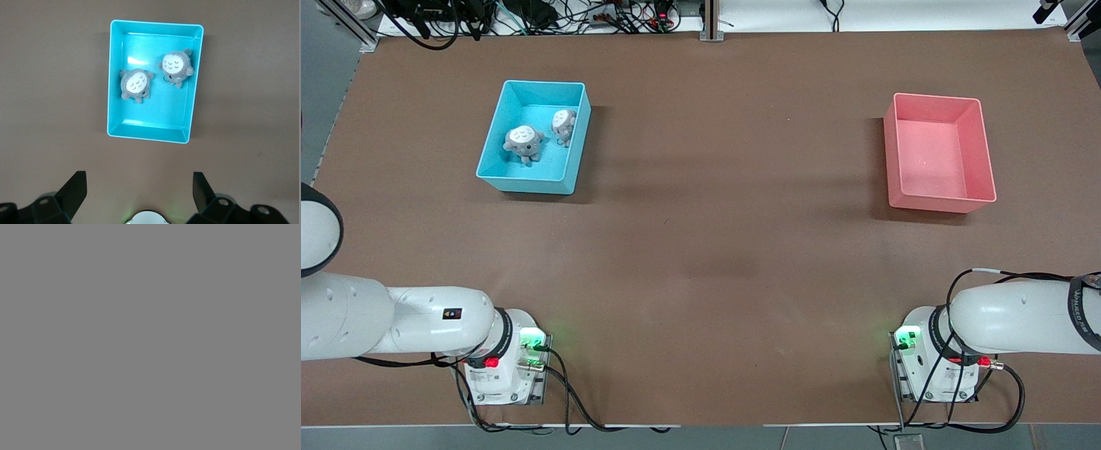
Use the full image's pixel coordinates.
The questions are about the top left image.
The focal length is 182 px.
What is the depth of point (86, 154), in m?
0.668
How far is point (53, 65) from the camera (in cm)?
60.4
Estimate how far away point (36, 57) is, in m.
0.602
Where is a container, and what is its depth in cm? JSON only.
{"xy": [154, 112], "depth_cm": 61.4}
